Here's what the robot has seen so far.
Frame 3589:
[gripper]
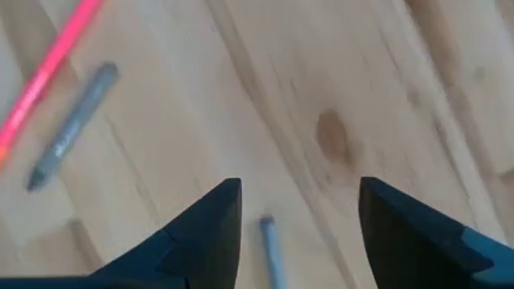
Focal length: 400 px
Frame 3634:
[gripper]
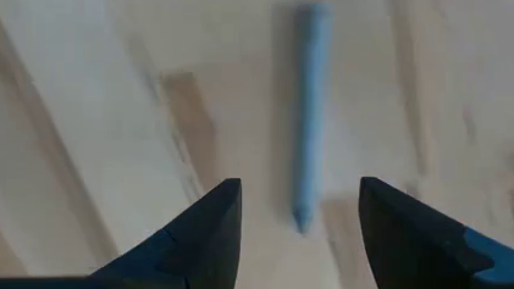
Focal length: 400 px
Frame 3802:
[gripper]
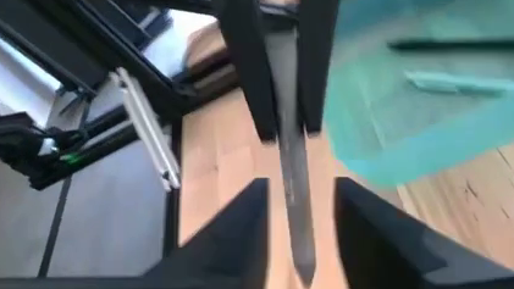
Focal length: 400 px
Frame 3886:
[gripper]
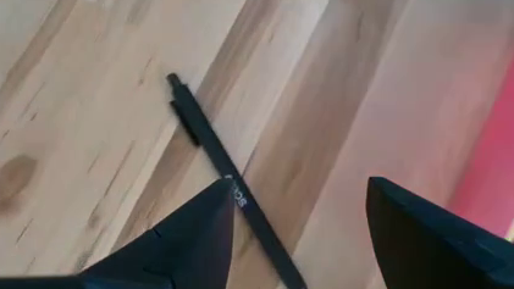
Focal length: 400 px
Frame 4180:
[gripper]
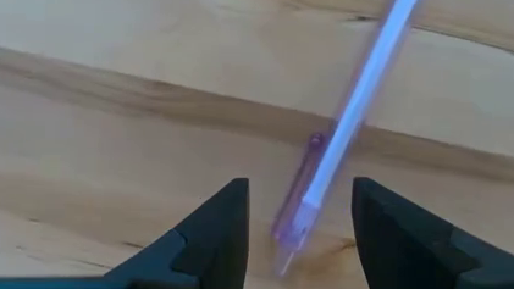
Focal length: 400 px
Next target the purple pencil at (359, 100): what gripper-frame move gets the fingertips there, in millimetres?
21 mm right, then 16 mm up, then 37 mm forward
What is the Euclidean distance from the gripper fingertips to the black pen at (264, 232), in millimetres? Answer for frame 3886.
109 mm
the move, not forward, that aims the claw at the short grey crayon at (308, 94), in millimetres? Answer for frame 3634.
4 mm right, then 17 mm up
